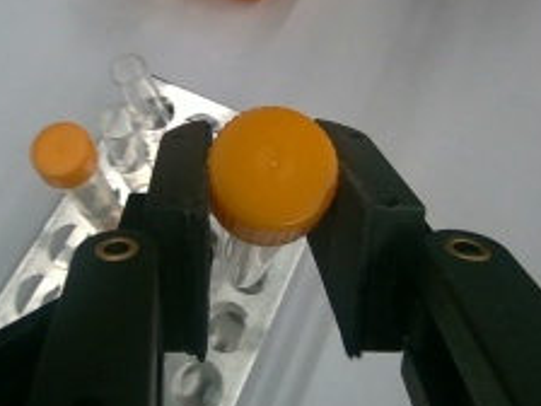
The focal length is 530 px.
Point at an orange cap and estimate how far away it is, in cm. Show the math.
Location: (271, 153)
Edges: (272, 107), (272, 245)
Size in pixels = 245 - 107 = 138 px
Real size ≈ 2.3 cm
Distance from the camera = focal length × real size / size in pixels = 530 × 2.3 / 138 = 8.8 cm
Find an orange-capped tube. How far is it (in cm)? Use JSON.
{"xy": [64, 153], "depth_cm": 17.3}
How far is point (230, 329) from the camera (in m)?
0.20
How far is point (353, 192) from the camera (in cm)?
8.1
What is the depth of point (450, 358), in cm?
6.4
